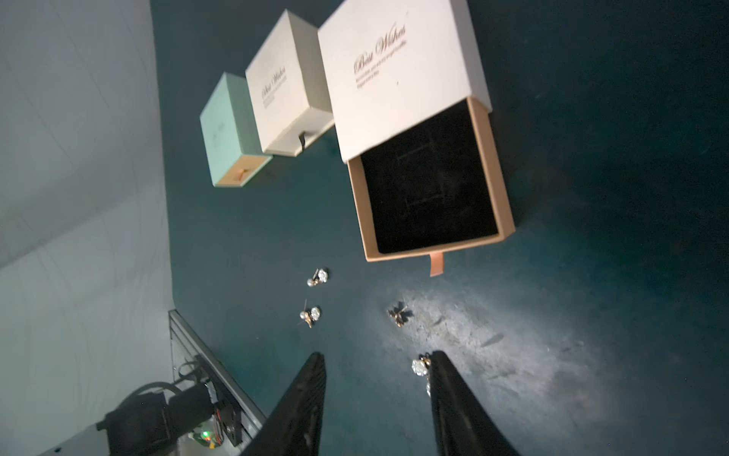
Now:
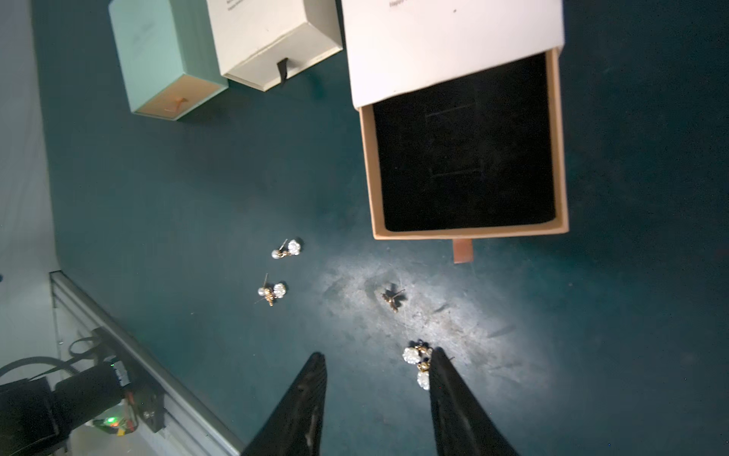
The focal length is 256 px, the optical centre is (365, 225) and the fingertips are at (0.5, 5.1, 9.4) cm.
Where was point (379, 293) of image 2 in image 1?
[388, 310]
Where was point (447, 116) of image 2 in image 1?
[412, 156]
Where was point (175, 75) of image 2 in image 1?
[237, 156]
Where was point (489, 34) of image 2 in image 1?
[421, 95]
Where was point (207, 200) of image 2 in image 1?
[263, 244]
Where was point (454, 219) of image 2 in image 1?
[428, 238]
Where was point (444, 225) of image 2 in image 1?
[421, 244]
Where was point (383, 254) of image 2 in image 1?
[388, 276]
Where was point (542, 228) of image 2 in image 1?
[489, 238]
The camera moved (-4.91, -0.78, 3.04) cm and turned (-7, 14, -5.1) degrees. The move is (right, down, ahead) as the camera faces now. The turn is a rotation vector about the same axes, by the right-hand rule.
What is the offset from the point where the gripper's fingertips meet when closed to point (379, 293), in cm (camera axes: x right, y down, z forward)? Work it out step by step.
In image 1: (388, 310)
Lens distortion: small
Without the rotation = (388, 310) rotated by (7, -14, 5.1) degrees = (319, 276)
Parallax in x = 319 - 379 = -60 px
Pixels from centre = 319 - 365 = -46 px
Depth = (focal length · move right - pixels from centre · move ahead) / parallax = (256 · (-4.91) - (-46) · 3.04) / (-60) = (-1256.96 - (-139.84)) / (-60) = -1117.12 / (-60) = 18.6 cm
Right of the camera ≈ 1.1 cm
Down from the camera ≈ 4.6 cm
From the fingertips = (right, down, depth) - fingertips = (1.1, 4.6, 18.6) - (0.5, 5.1, 9.4) = (0.6, -0.5, 9.2) cm
If I closed now, would that point be between the fingertips? no
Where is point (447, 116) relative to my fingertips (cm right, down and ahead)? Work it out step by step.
In image 1: (412, 156)
Lens distortion: small
Without the rotation = (412, 156) rotated by (7, -14, 5.1) degrees = (357, 124)
Parallax in x = 357 - 447 = -90 px
Pixels from centre = 357 - 365 = -8 px
Depth = (focal length · move right - pixels from centre · move ahead) / parallax = (256 · (-4.91) - (-8) · 3.04) / (-90) = (-1256.96 - (-24.32)) / (-90) = -1232.64 / (-90) = 13.7 cm
Right of the camera ≈ 4.4 cm
Down from the camera ≈ -5.5 cm
From the fingertips = (right, down, depth) - fingertips = (4.4, -5.5, 13.7) - (0.5, 5.1, 9.4) = (3.9, -10.6, 4.3) cm
If I closed now, would that point be between the fingertips? no
